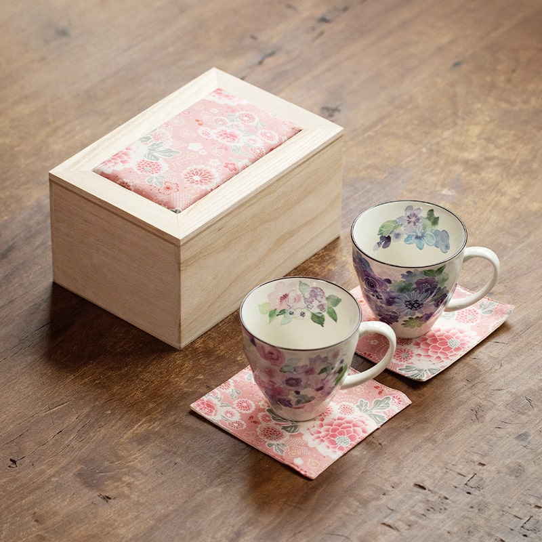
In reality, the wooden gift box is 0.166 m wide.
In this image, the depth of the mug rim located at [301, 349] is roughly 1.096 m.
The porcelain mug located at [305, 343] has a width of 0.092 m.
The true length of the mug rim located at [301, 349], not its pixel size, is 0.082 m.
